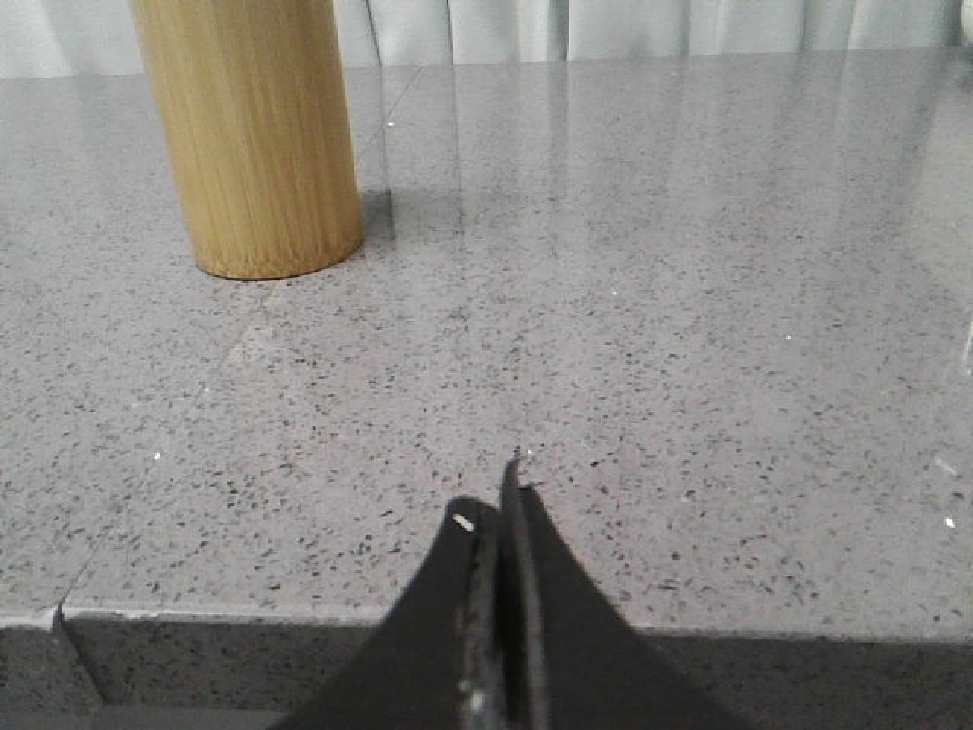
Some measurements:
Left or right: where is the tan bamboo holder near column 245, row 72 relative to the jaws?
Left
I need the approach-axis distance from the fingertips to the tan bamboo holder. A rough figure will do. Write numbers in words.
Twenty-one centimetres
End effector frame, image vertical: up or down toward the tan bamboo holder?
Up
